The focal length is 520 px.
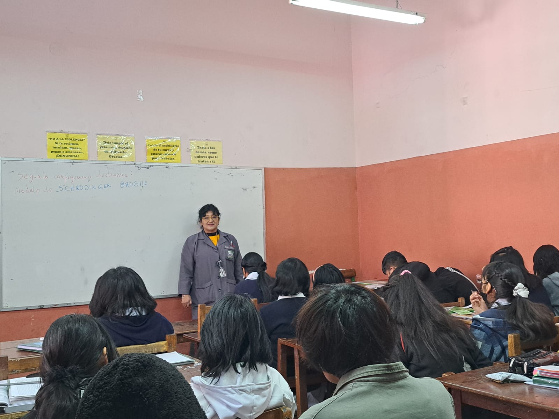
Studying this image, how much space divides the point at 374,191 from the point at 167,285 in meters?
2.56

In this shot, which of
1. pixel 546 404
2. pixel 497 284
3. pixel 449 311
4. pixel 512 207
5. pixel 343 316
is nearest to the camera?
pixel 343 316

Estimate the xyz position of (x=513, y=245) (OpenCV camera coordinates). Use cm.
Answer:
(203, 31, 450)

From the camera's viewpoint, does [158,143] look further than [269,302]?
Yes

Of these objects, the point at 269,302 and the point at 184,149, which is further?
the point at 184,149

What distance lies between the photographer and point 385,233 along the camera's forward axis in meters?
5.83

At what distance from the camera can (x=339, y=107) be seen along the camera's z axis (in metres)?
6.11

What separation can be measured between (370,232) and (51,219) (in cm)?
342

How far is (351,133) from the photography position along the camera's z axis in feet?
20.3

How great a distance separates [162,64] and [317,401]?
350 cm

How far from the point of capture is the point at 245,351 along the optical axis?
1879mm

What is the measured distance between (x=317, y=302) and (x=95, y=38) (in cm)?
433

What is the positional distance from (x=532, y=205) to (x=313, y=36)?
3.08 m

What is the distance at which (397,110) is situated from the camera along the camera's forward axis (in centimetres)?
564

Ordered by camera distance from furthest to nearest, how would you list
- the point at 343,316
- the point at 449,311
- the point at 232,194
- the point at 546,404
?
1. the point at 232,194
2. the point at 449,311
3. the point at 546,404
4. the point at 343,316

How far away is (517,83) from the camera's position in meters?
4.44

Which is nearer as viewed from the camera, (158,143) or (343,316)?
(343,316)

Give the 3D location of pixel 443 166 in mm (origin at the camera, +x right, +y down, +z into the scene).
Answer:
(1627, -431, 5141)

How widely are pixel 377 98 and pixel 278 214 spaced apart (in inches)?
69.0

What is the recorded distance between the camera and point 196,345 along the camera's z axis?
11.6 feet

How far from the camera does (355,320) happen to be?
46.3 inches

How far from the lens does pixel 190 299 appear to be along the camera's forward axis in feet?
16.3

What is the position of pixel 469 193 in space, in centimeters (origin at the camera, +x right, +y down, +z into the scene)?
(179, -15, 488)
